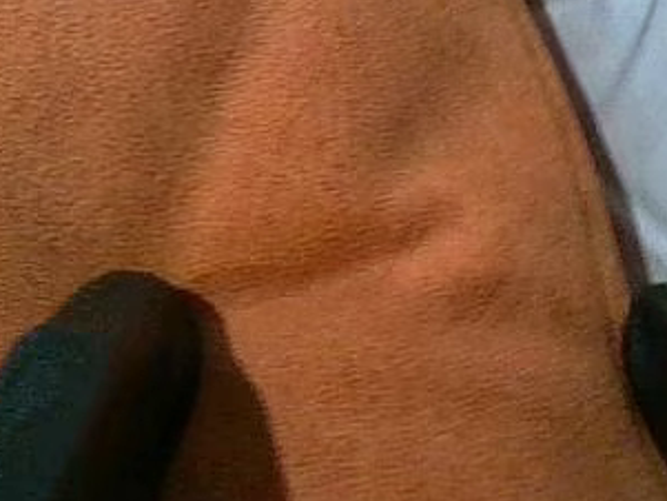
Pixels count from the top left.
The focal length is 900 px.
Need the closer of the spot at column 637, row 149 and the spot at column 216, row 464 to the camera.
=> The spot at column 216, row 464.
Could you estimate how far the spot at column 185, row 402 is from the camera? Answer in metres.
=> About 0.10 metres.
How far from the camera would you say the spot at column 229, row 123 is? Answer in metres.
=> About 0.11 metres.
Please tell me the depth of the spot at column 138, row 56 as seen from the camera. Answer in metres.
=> About 0.11 metres.
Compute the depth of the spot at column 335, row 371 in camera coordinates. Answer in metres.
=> About 0.10 metres.
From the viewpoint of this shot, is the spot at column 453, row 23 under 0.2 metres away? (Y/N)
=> Y.
